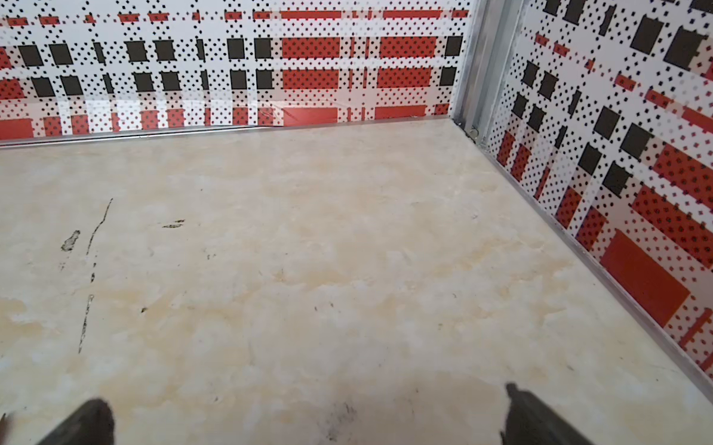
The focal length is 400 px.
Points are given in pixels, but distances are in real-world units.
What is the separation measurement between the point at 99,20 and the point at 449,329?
0.430 metres

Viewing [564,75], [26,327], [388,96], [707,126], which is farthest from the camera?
[388,96]

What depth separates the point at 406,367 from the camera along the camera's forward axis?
0.237 m

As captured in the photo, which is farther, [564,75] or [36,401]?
[564,75]

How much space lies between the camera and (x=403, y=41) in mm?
462

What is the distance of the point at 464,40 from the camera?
476 mm

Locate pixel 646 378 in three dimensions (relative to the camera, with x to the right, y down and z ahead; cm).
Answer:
(15.6, 7.9, 24.9)

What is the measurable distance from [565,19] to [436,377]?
0.331 meters

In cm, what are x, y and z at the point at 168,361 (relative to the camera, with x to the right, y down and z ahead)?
(-10.8, 7.4, 22.2)

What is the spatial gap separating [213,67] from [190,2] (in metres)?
0.068

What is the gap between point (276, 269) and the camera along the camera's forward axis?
281 mm

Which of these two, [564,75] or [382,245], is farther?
[564,75]

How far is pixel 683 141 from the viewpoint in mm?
306

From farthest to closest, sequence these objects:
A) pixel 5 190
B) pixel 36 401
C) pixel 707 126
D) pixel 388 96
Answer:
pixel 388 96, pixel 5 190, pixel 707 126, pixel 36 401

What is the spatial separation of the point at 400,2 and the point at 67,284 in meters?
0.406

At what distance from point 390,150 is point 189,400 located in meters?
0.286

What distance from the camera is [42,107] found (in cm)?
41.2

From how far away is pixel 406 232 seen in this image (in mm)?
322

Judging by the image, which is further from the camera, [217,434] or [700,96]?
[700,96]

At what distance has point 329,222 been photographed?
32.3cm

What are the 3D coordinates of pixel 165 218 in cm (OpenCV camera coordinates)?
(-15.6, -0.4, 30.9)

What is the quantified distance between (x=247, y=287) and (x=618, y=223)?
0.998ft

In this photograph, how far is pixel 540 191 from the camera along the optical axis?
0.446 metres
